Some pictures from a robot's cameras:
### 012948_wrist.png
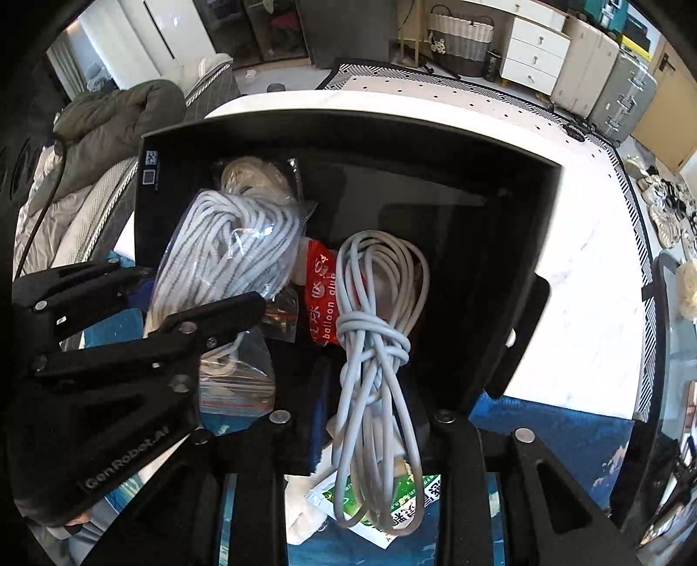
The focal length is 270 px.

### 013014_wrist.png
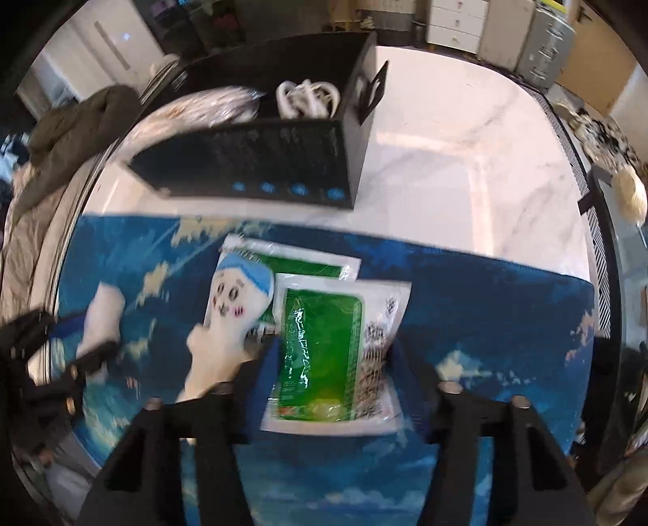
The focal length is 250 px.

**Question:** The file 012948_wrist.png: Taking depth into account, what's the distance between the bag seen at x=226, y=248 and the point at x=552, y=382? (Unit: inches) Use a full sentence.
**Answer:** Taking depth into account, the bag seen at x=226, y=248 and the point at x=552, y=382 are 7.6 in apart.

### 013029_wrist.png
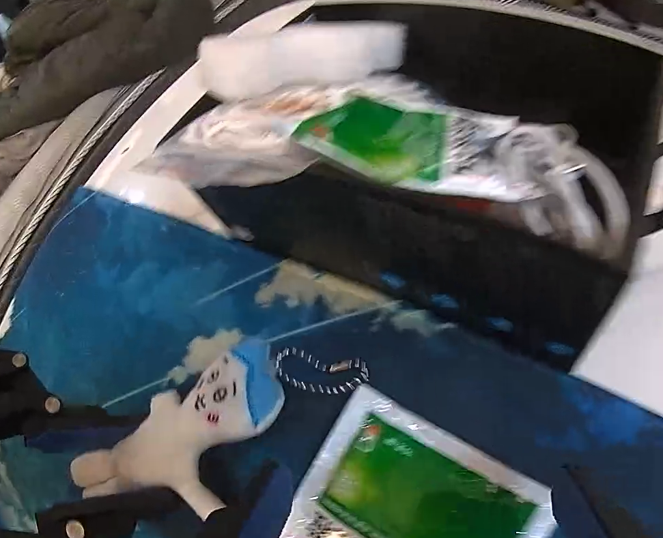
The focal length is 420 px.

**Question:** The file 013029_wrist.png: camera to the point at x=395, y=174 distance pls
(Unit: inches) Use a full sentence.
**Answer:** Looking through the camera, the point at x=395, y=174 is about 4.1 in away.

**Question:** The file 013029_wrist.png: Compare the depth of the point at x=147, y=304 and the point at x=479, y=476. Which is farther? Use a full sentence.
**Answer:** Ranking the point at x=147, y=304 and the point at x=479, y=476 by depth, the farther comes out as the point at x=147, y=304.

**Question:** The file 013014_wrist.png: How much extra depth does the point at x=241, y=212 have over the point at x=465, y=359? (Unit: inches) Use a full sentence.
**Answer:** Compared with the point at x=465, y=359, the point at x=241, y=212 is farther from the lens by 1.1 in.

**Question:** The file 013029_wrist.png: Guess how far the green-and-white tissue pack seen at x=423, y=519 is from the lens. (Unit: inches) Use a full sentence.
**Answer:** Along the camera's viewing axis, the green-and-white tissue pack seen at x=423, y=519 is 4.4 in out.

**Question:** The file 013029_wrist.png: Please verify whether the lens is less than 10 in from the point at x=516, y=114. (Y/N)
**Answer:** Y.

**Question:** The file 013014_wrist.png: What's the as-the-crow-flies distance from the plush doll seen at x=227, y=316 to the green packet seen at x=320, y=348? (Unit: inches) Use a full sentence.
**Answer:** Measured in 3D, the distance from the plush doll seen at x=227, y=316 to the green packet seen at x=320, y=348 is 1.8 in.

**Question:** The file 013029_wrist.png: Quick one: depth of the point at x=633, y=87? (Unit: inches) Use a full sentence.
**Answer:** The camera sees the point at x=633, y=87 at a depth of 5.1 in.

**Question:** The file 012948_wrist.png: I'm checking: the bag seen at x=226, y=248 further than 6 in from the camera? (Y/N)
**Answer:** N.

